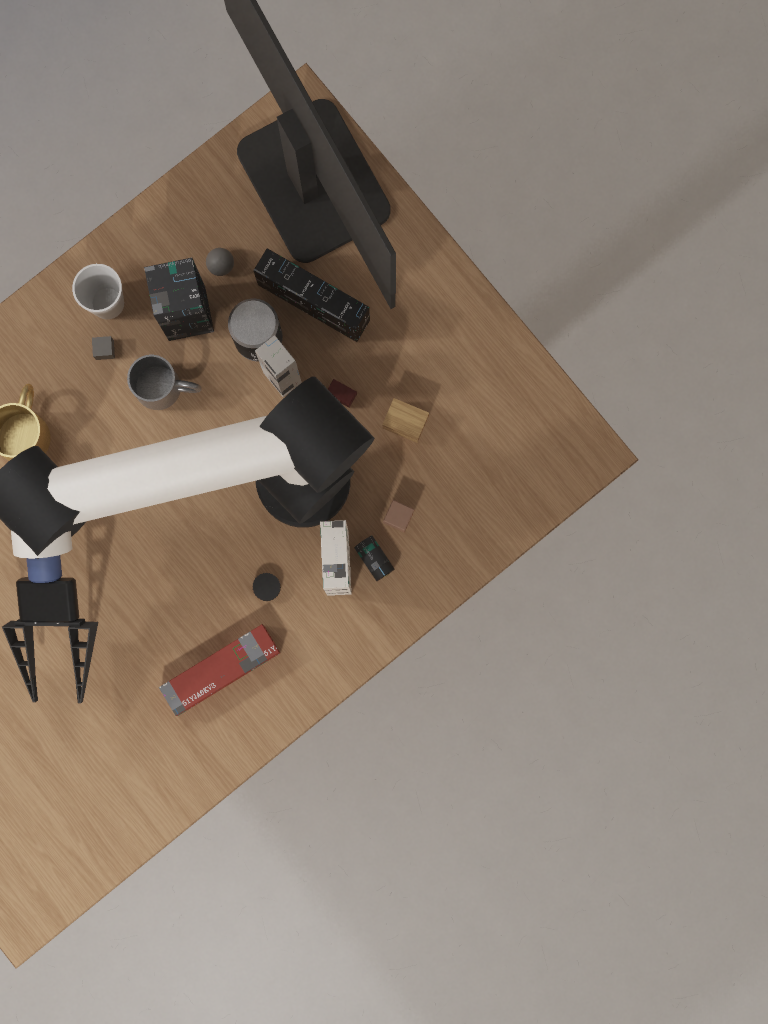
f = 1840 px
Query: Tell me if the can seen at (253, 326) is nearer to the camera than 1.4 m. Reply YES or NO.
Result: NO
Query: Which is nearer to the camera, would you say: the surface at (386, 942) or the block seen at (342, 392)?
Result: the block seen at (342, 392)
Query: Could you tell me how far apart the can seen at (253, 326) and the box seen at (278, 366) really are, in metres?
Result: 0.1 m
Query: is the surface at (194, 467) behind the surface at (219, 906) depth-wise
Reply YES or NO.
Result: NO
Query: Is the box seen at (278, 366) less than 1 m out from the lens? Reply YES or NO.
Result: NO
